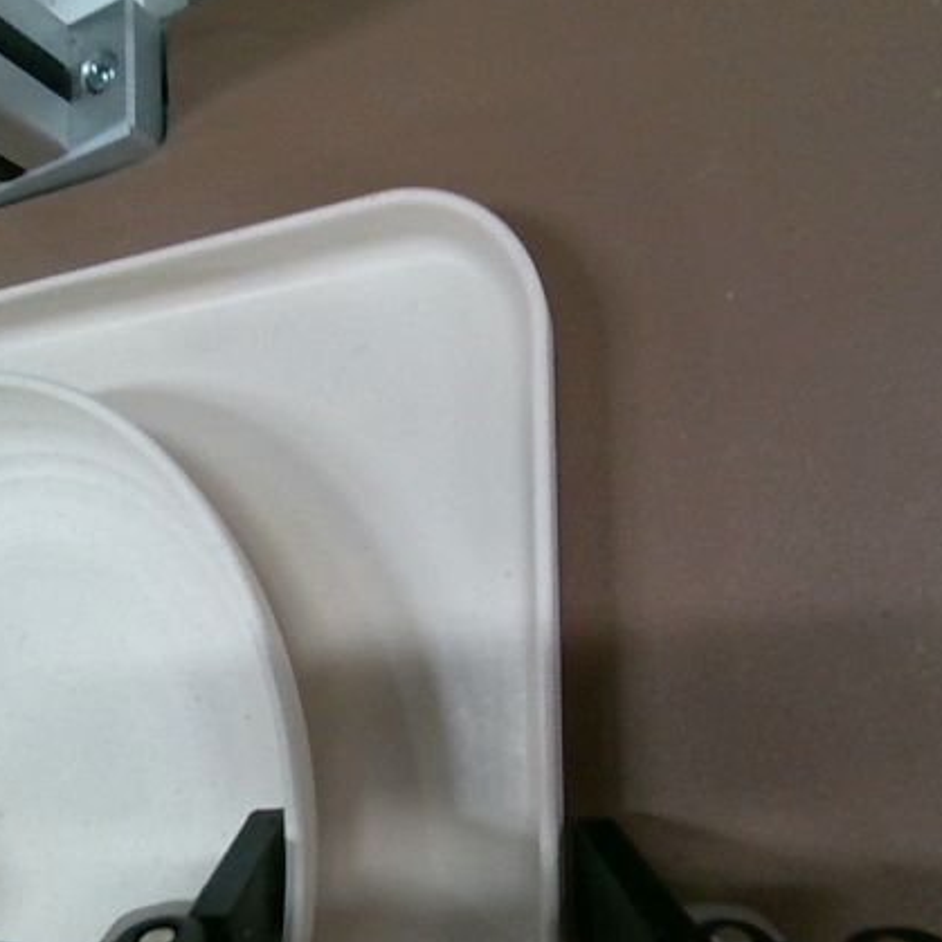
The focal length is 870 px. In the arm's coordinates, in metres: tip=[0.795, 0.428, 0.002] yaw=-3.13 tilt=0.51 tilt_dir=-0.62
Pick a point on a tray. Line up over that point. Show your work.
Tray: at (338, 365)
Going straight down, the gripper lands at: (438, 848)
Gap right in the image: about -0.022 m
Gap up in the image: about 0.098 m
Image right, in the arm's axes = (cos(yaw), sin(yaw)) = (cos(-3.13), sin(-3.13)) = (-1.000, -0.012)
Image up, in the arm's axes = (-sin(yaw), cos(yaw)) = (0.012, -1.000)
Move = gap right * image right + gap up * image up = -0.022 * (-1.000, -0.012) + 0.098 * (0.012, -1.000) = (0.023, -0.098) m
New position = tip + move = (0.795, 0.428) + (0.023, -0.098) = (0.818, 0.330) m
Length of the move = sqrt(0.023^2 + (-0.098)^2) = 0.101 m
Lined up before the move (within 0.02 m)? 0.101 >= 0.02, so no
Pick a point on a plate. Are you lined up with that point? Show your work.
Plate: at (7, 583)
Going straight down, the gripper lands at: (438, 848)
Gap right in the image: about -0.109 m
Gap up in the image: about 0.055 m
Image right, in the arm's axes = (cos(yaw), sin(yaw)) = (cos(-3.13), sin(-3.13)) = (-1.000, -0.012)
Image up, in the arm's axes = (-sin(yaw), cos(yaw)) = (0.012, -1.000)
Move = gap right * image right + gap up * image up = -0.109 * (-1.000, -0.012) + 0.055 * (0.012, -1.000) = (0.110, -0.054) m
New position = tip + move = (0.795, 0.428) + (0.110, -0.054) = (0.905, 0.374) m
Length of the move = sqrt(0.110^2 + (-0.054)^2) = 0.123 m
Lined up (within 0.02 m)? 0.123 >= 0.02, so no
